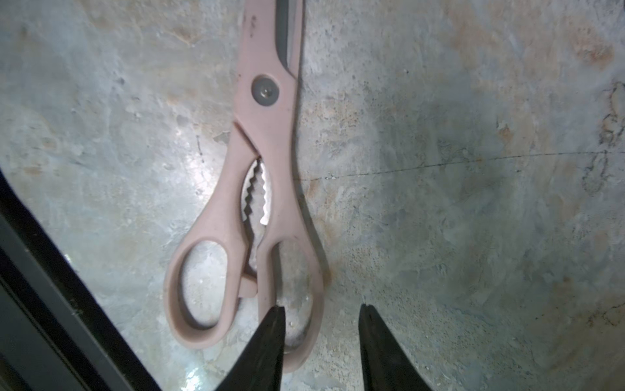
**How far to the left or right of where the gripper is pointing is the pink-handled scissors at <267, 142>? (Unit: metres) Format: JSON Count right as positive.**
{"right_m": -0.024}

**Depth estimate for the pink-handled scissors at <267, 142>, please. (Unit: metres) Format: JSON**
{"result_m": 0.098}

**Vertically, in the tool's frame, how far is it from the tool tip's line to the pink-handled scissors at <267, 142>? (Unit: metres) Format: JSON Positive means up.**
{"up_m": 0.063}

